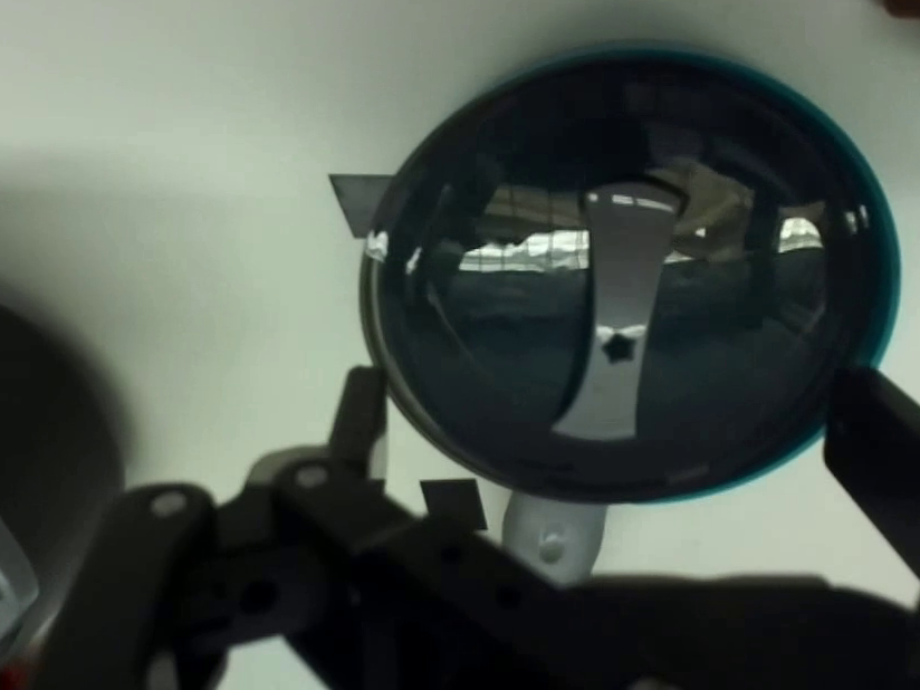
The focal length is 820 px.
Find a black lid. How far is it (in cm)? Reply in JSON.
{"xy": [557, 302], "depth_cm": 17.9}
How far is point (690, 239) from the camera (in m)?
0.169
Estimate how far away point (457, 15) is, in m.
0.186
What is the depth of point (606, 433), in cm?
19.3
